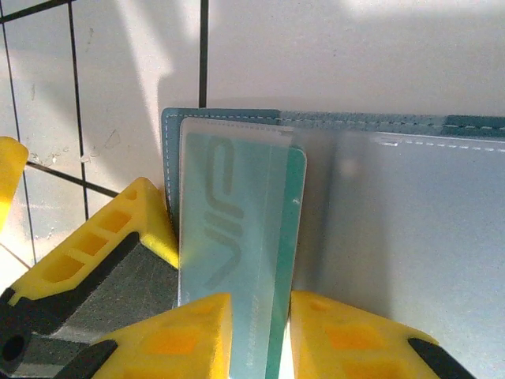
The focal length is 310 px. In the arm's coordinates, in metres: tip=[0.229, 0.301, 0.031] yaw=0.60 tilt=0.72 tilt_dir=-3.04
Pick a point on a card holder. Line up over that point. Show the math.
Card holder: pixel (379, 229)
Going straight down, the gripper lands at: (266, 303)
Offset right in the image ≈ 0.029 m
Offset up in the image ≈ 0.025 m
Image right, in the arm's axes = (cos(yaw), sin(yaw)) = (cos(0.60), sin(0.60)) = (0.825, 0.565)
Image up, in the arm's axes = (-sin(yaw), cos(yaw)) = (-0.565, 0.825)
Move = offset right · image right + offset up · image up = 0.029 · (0.825, 0.565) + 0.025 · (-0.565, 0.825) = (0.010, 0.037) m
Goal = tip + move = (0.229, 0.301) + (0.010, 0.037) = (0.239, 0.338) m
Length of the move = √(0.010² + 0.037²) = 0.038 m
Lined up before the move (within 0.02 m)? 0.038 ≥ 0.02, so no
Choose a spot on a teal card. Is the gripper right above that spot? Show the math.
Teal card: pixel (237, 229)
Going straight down, the gripper lands at: (266, 303)
Offset right in the image ≈ -0.010 m
Offset up in the image ≈ 0.023 m
Image right, in the arm's axes = (cos(yaw), sin(yaw)) = (cos(0.60), sin(0.60)) = (0.825, 0.565)
Image up, in the arm's axes = (-sin(yaw), cos(yaw)) = (-0.565, 0.825)
Move = offset right · image right + offset up · image up = -0.010 · (0.825, 0.565) + 0.023 · (-0.565, 0.825) = (-0.021, 0.013) m
Goal = tip + move = (0.229, 0.301) + (-0.021, 0.013) = (0.208, 0.314) m
Length of the move = √((-0.021)² + 0.013²) = 0.025 m
Lined up (within 0.02 m)? 0.025 ≥ 0.02, so no
